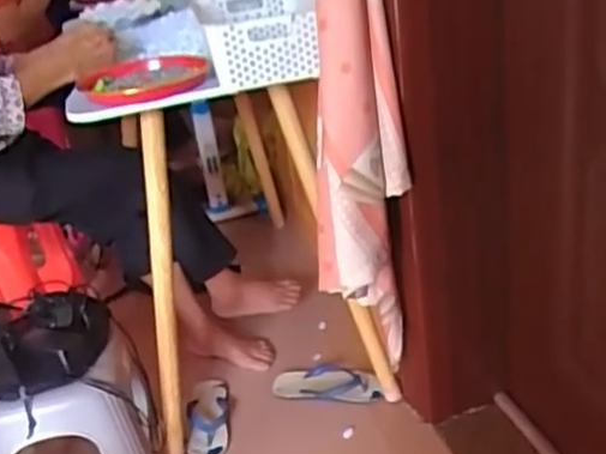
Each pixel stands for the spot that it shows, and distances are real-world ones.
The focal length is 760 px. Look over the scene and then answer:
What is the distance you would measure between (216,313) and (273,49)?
2.792 ft

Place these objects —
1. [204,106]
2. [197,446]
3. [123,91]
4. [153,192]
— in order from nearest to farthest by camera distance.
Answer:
[123,91]
[153,192]
[197,446]
[204,106]

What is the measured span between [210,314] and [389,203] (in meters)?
0.753

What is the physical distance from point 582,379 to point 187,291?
3.032 feet

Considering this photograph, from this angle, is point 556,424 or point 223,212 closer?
point 556,424

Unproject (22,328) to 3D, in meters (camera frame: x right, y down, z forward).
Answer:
(-0.511, 0.186, 1.411)

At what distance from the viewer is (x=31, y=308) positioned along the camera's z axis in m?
1.426

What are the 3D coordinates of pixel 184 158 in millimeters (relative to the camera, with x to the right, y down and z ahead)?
(-392, -226, 2537)

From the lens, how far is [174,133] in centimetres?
250.0

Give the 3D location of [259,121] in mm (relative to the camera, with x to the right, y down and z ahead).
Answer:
(-131, -322, 2330)

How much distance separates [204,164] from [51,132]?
31.30 inches

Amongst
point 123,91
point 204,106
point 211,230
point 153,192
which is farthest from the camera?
point 204,106

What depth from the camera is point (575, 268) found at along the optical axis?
1351 mm

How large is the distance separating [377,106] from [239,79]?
22.6cm

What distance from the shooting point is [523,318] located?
158.1 centimetres

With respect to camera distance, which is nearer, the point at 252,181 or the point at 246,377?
the point at 246,377

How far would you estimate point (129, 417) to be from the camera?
1.354 meters

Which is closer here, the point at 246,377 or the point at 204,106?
the point at 246,377

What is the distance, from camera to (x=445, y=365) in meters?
1.712

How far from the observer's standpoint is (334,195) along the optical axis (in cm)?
125.0

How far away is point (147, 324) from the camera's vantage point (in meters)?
2.325

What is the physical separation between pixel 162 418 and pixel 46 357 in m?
0.299

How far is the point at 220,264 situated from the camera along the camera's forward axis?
174.1 centimetres
